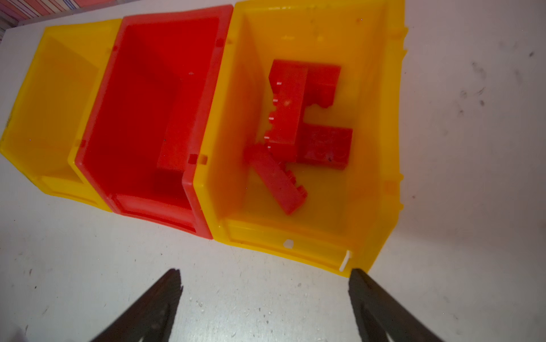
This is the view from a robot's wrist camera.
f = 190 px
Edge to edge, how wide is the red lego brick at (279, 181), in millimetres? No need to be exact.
20
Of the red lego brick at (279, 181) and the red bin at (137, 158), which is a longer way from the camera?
red bin
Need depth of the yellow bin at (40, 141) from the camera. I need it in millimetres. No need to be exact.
225
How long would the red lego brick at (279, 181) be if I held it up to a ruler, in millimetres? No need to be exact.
64
